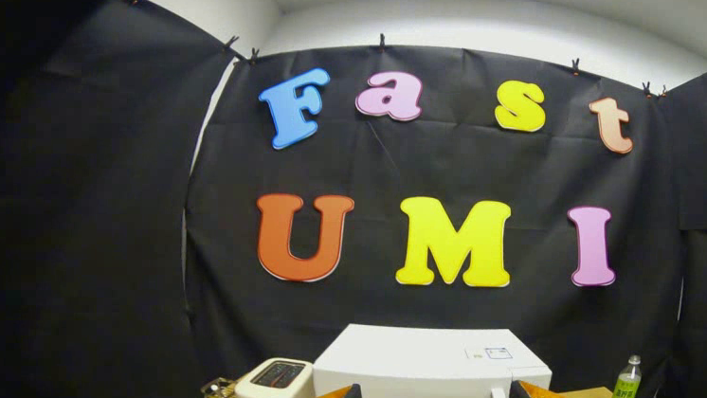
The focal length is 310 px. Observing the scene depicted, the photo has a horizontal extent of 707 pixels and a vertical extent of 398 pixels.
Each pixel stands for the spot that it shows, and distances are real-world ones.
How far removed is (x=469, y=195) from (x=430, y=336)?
48.3 cm

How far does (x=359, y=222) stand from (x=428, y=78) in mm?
628

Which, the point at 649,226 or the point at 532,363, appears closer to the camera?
the point at 532,363

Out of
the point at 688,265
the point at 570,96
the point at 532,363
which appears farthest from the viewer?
the point at 570,96

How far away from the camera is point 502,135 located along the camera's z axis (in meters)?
0.882

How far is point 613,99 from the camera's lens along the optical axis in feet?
2.756

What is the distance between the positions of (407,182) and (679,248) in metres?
1.038

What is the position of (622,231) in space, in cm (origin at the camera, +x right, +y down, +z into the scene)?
(84.5, 7.7, 68.4)

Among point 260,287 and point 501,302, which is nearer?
point 501,302

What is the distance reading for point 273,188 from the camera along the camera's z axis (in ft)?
3.138

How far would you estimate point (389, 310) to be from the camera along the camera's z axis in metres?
0.795

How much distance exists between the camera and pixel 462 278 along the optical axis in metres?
0.778

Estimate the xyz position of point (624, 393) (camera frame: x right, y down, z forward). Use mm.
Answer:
(558, 463, 316)

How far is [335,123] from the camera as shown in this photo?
0.985 metres

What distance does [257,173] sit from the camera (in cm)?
97.7

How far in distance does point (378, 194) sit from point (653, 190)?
0.987 m

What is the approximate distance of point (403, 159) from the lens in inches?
36.40

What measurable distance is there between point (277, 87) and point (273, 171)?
375 millimetres

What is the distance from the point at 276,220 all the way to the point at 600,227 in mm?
1024

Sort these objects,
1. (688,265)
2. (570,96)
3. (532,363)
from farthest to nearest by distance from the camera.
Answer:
1. (570,96)
2. (688,265)
3. (532,363)

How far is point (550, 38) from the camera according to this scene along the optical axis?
42.21 inches

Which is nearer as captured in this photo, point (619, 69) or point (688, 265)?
point (688, 265)

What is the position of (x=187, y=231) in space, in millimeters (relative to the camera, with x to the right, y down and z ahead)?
(-573, 87, 914)
